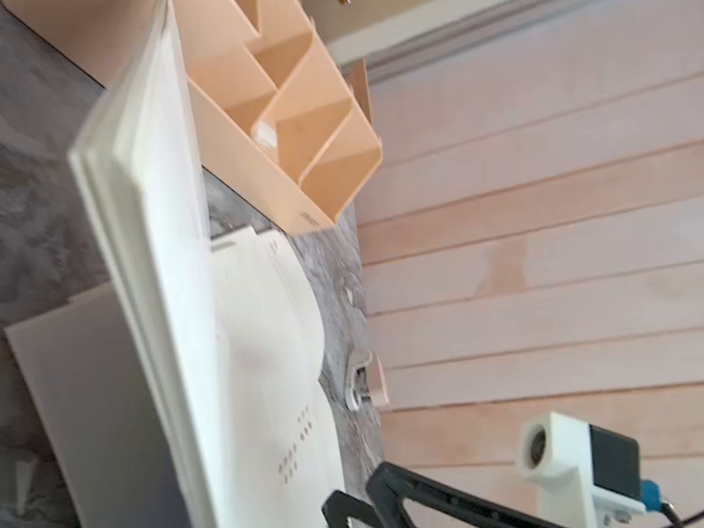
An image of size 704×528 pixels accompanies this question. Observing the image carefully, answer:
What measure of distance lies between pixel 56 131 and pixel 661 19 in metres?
0.73

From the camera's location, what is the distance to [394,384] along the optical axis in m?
0.74

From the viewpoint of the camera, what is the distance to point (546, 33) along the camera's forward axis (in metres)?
0.79

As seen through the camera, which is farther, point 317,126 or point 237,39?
point 317,126

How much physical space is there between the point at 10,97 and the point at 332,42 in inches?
8.92

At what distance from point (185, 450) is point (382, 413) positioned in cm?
68.0

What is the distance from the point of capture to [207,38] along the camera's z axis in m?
0.25

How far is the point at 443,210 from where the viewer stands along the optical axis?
77.5 centimetres

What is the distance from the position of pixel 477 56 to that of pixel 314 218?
0.46 m

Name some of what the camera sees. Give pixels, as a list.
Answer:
- held pages (171, 277)

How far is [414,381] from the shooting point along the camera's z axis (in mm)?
740

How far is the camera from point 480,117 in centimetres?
78.7

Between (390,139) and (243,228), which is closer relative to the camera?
(243,228)

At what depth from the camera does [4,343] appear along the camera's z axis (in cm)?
19.0

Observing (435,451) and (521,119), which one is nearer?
(435,451)

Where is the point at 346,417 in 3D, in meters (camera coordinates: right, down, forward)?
(-0.011, 0.144, 0.562)

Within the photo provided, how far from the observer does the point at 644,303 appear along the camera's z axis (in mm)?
690

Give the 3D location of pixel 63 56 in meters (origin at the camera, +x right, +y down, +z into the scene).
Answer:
(-0.145, -0.098, 0.252)
